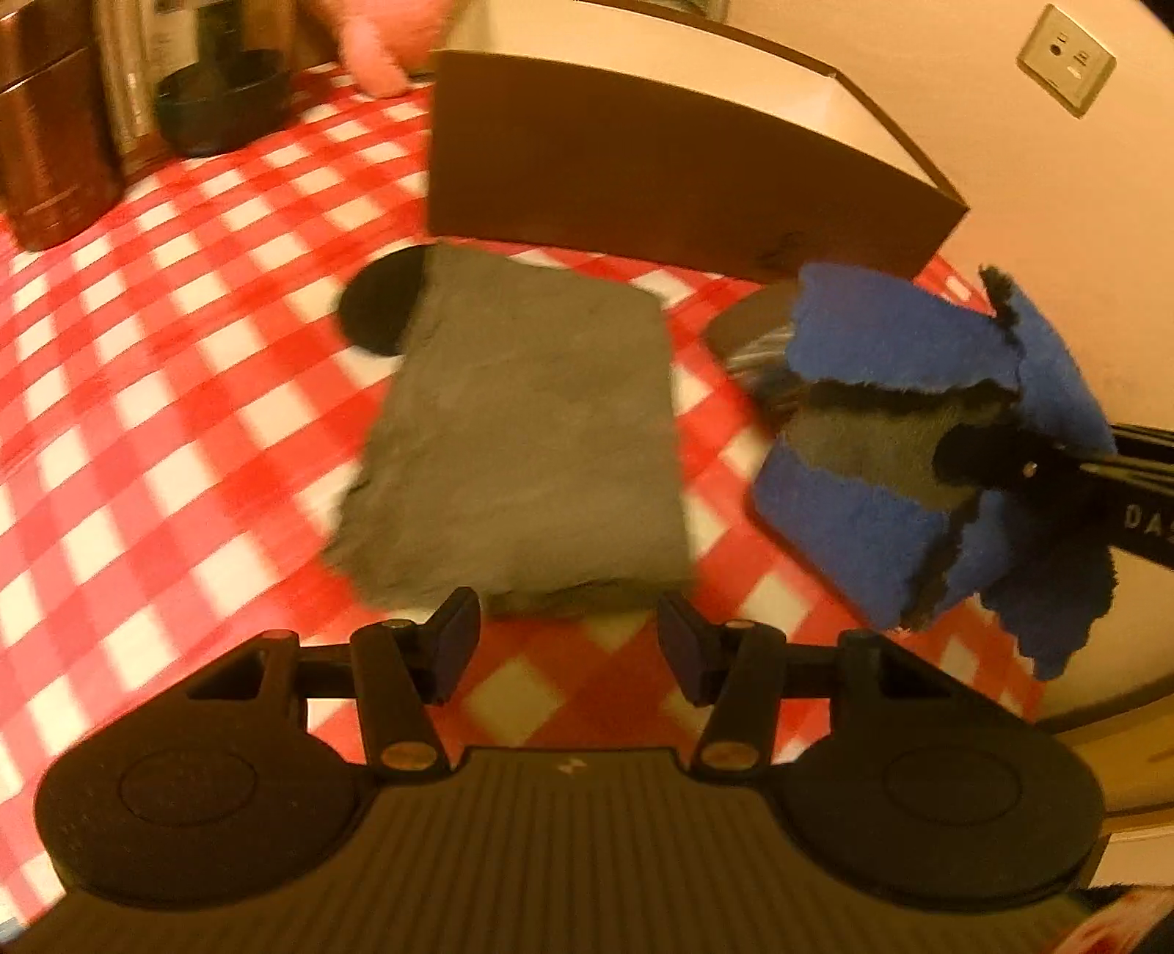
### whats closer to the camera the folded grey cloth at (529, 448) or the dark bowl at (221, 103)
I'd say the folded grey cloth.

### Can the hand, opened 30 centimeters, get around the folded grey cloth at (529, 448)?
yes

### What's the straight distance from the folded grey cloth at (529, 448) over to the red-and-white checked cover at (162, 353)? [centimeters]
About 19.9 centimeters, straight-line.

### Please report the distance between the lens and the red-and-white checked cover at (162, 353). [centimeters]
Depth: 22.1 centimeters.

